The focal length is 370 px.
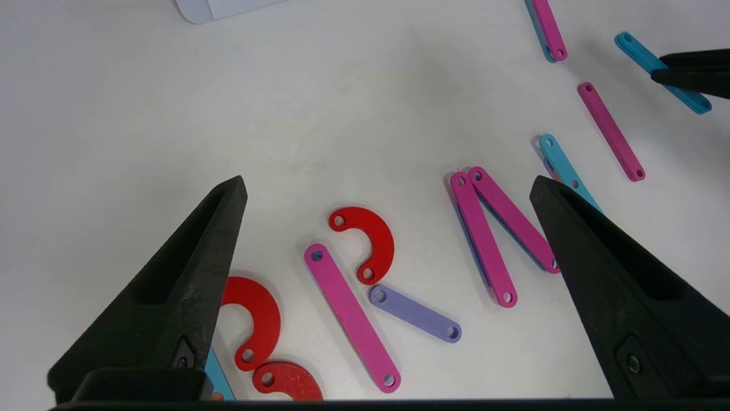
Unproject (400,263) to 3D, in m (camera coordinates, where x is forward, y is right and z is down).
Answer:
(0.320, 0.034, 0.053)

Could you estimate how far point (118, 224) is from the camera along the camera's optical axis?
27.5cm

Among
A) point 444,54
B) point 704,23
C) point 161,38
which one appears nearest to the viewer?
point 161,38

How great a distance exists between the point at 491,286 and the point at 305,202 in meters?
0.181

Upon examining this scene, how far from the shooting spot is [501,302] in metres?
0.323

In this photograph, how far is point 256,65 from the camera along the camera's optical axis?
0.334 m

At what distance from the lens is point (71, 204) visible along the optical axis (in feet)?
0.889

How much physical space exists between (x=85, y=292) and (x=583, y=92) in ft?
1.682

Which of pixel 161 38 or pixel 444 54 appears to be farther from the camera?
pixel 444 54

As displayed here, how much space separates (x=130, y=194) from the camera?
0.282 metres

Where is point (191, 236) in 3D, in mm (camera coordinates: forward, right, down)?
(94, -43, 9)

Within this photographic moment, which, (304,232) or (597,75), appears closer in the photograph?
(304,232)

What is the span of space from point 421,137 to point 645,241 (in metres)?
0.270

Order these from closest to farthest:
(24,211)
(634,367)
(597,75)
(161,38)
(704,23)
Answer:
(634,367) < (24,211) < (161,38) < (597,75) < (704,23)

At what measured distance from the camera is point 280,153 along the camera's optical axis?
319 millimetres

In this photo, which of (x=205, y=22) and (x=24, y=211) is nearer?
(x=24, y=211)

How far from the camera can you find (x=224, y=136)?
1.021ft

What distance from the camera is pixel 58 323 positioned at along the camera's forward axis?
0.823 ft

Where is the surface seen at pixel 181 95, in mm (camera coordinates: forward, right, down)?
(311, -153, -91)

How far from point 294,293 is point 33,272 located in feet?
0.596

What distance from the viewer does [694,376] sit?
0.209 feet

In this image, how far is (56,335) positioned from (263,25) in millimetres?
299

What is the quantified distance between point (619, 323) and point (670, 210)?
1.431 ft
